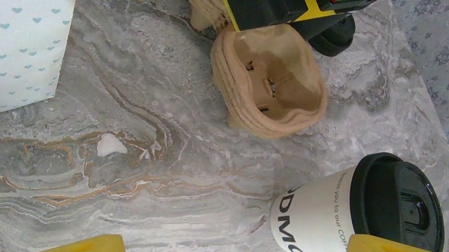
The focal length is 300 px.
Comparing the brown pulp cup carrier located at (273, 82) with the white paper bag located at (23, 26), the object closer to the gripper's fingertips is the white paper bag.
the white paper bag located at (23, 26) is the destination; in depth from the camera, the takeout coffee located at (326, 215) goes closer
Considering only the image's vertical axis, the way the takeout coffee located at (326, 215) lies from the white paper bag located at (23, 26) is down.
